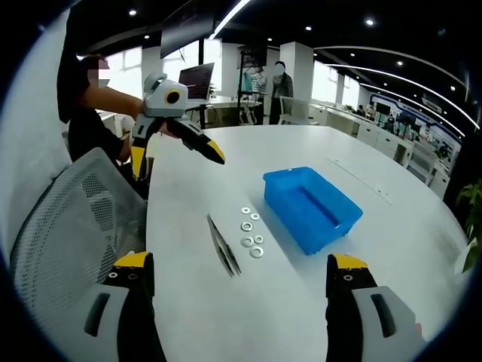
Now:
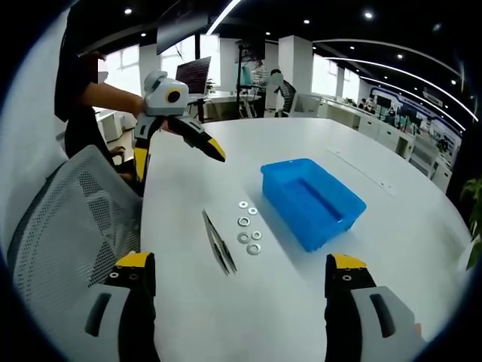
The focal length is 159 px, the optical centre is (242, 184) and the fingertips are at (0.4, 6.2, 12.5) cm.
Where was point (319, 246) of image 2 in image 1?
[318, 250]
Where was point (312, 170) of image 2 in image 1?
[311, 178]
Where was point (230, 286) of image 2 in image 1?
[232, 288]
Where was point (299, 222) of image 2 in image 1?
[299, 227]
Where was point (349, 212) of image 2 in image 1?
[346, 218]
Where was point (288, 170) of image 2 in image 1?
[288, 177]
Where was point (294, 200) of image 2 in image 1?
[294, 206]
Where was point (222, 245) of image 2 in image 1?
[226, 249]
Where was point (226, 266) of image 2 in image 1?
[231, 268]
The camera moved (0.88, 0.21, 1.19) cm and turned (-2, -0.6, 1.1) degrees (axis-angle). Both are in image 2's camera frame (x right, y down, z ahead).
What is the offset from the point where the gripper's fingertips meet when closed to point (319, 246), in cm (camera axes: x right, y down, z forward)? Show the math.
Same point in image 1: (318, 250)
Lens distortion: too large to triangulate
Estimated depth ≈ 18.9 cm
Right of the camera ≈ 10.7 cm
Down from the camera ≈ 8.5 cm
From the fingertips = (right, down, depth) - fingertips = (10.7, 8.5, 18.9) - (0.4, 6.2, 12.5) = (10.3, 2.3, 6.4) cm
Is that point where the fingertips would close? no
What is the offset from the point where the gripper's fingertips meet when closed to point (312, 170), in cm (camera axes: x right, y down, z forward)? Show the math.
Same point in image 1: (311, 178)
Lens distortion: small
With the camera's turn undone = (311, 178) rotated by (2, 0.6, -1.1) degrees = (313, 171)
Shift in x = 313 - 312 = 1 px, too small to triangulate
Estimated depth ≈ 30.2 cm
Right of the camera ≈ 14.3 cm
Down from the camera ≈ -2.8 cm
From the fingertips = (right, down, depth) - fingertips = (14.3, -2.8, 30.2) - (0.4, 6.2, 12.5) = (13.9, -9.0, 17.7) cm
Is that point where the fingertips would close? no
